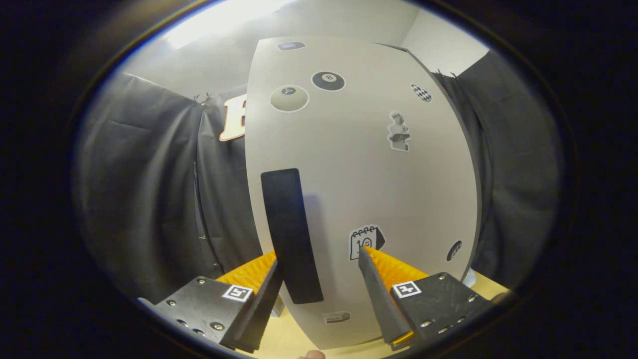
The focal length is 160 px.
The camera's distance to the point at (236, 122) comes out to sixty-nine centimetres.
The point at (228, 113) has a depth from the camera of seventy centimetres.
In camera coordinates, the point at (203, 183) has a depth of sixty-five centimetres.
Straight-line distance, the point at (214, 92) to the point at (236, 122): forty-two centimetres.
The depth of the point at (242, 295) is six centimetres.
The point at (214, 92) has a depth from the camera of seventy-one centimetres.
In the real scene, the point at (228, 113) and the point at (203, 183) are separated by forty-five centimetres, point to point.
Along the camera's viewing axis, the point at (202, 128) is sixty-nine centimetres out.
